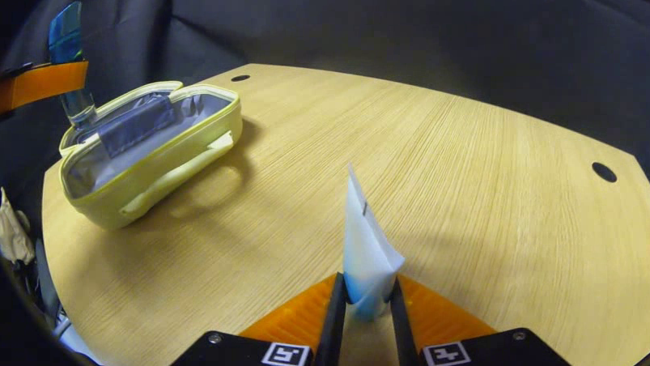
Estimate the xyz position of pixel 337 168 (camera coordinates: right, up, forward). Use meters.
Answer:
(0.014, 0.020, 0.312)

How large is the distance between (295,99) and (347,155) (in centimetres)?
22.2

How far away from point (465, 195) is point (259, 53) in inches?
27.47

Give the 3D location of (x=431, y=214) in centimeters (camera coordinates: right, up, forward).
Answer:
(10.5, -3.7, 24.2)

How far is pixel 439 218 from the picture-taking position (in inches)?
9.33

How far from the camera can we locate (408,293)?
11.9cm

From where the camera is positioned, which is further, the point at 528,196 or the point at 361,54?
the point at 361,54

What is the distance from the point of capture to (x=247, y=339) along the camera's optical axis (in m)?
0.077

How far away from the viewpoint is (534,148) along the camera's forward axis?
297mm

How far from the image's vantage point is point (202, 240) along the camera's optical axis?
24.3 centimetres

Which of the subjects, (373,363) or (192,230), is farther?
(192,230)

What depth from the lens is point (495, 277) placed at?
0.176m

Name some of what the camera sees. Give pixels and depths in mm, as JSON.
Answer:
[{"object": "white-blue tube", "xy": [367, 249], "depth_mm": 120}]

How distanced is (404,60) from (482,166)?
30.9 cm

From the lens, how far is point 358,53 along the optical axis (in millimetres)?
499

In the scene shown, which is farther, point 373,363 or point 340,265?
point 340,265

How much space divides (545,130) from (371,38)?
15.71 inches

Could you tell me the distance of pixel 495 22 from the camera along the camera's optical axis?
0.900ft
